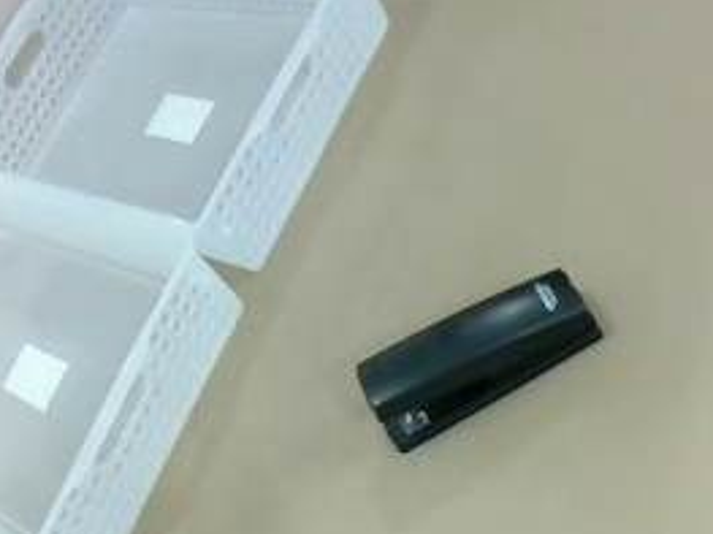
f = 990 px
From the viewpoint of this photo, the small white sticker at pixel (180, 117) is 26.8 in away.
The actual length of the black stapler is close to 4.4 in.
